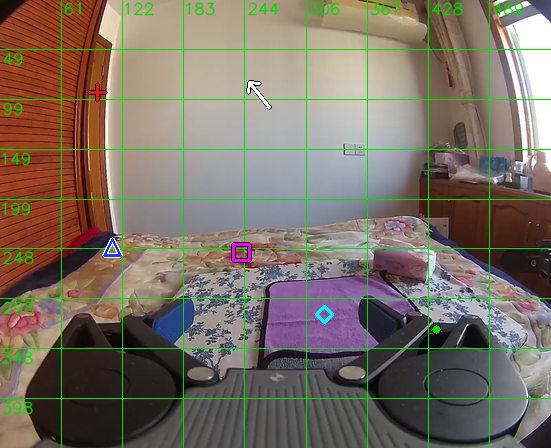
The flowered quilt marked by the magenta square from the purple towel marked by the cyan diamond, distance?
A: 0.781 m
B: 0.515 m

B: 0.515 m

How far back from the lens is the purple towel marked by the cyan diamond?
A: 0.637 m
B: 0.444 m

B: 0.444 m

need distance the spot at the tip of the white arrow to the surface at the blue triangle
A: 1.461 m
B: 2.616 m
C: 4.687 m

A: 1.461 m

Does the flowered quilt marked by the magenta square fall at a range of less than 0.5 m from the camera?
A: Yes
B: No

B: No

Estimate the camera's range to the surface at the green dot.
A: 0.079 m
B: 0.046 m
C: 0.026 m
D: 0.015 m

A: 0.079 m

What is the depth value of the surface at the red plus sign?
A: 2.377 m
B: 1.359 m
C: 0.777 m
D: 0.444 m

B: 1.359 m

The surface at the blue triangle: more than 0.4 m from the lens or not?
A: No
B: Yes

B: Yes

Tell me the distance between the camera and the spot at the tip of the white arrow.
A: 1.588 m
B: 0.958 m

A: 1.588 m

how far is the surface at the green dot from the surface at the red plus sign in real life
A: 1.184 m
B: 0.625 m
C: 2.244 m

C: 2.244 m

